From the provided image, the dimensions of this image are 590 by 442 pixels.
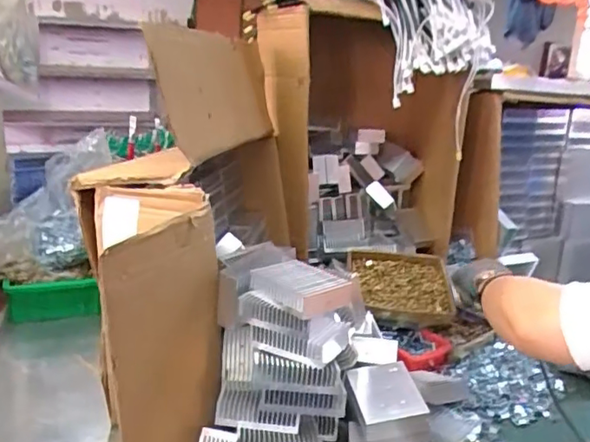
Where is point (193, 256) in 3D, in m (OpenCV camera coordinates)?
(-0.106, 0.038, 0.594)

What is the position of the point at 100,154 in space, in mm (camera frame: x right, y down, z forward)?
(-347, -118, 1014)

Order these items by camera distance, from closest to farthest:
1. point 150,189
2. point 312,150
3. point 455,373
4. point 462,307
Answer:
point 150,189 → point 455,373 → point 462,307 → point 312,150

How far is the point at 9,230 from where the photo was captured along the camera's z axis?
3.295 feet

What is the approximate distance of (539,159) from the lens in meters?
1.275

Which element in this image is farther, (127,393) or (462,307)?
(462,307)

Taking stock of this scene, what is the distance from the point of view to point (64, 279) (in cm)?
99.3

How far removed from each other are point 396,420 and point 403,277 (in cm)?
44.0

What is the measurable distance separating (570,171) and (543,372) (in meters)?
0.568

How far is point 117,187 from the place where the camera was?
663mm

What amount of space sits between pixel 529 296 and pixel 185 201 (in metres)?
0.412

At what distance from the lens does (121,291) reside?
0.523 m

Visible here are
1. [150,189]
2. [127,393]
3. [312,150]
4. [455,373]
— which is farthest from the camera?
[312,150]

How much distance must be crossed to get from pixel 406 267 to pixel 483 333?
17.4 centimetres

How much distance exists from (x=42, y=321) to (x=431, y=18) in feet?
2.788

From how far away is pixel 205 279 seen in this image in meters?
0.617

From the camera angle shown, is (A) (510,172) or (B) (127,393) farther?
(A) (510,172)

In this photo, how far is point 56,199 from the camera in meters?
1.045

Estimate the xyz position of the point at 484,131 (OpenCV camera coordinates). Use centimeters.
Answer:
(39.6, -18.8, 118.9)

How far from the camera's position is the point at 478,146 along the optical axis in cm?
120.1

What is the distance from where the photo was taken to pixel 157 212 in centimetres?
66.5

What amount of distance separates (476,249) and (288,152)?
0.471 metres

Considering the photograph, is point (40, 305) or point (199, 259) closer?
point (199, 259)
